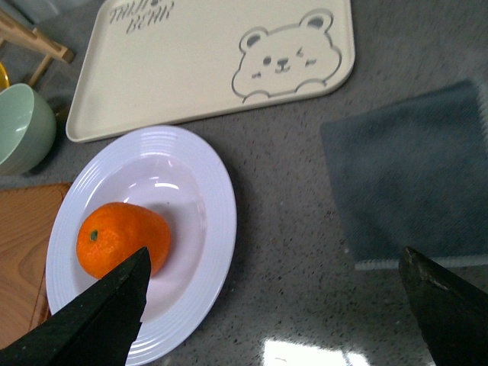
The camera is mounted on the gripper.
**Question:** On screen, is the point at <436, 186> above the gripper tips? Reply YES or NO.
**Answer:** YES

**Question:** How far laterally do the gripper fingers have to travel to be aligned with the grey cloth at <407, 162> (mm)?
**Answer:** right by 113 mm

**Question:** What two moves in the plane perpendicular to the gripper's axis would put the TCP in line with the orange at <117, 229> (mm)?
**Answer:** left by 108 mm / down by 78 mm

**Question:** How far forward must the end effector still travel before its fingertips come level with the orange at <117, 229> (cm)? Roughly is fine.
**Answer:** about 11 cm

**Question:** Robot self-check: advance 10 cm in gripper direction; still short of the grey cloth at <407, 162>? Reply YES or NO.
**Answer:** YES

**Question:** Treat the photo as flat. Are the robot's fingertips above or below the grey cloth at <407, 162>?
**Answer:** below

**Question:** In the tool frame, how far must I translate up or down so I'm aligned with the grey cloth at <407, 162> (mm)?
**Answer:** down by 27 mm

